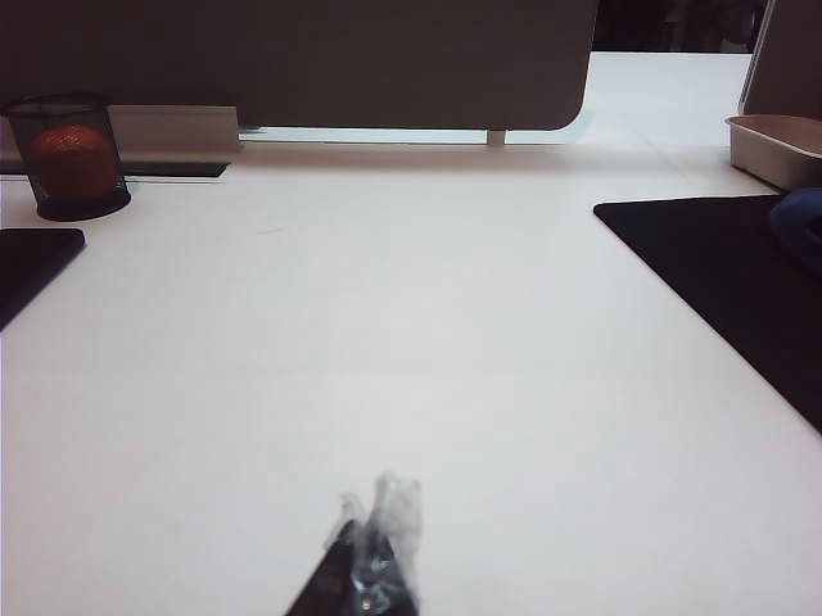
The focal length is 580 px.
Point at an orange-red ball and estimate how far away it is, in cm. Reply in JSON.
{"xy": [71, 154], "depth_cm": 52.4}
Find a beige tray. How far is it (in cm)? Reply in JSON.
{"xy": [777, 146], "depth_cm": 60.7}
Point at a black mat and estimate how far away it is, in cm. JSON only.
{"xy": [732, 284], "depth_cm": 44.8}
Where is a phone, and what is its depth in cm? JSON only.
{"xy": [28, 263], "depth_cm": 45.1}
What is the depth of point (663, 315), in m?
0.413
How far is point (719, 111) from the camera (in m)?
0.909
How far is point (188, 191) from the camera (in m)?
0.610
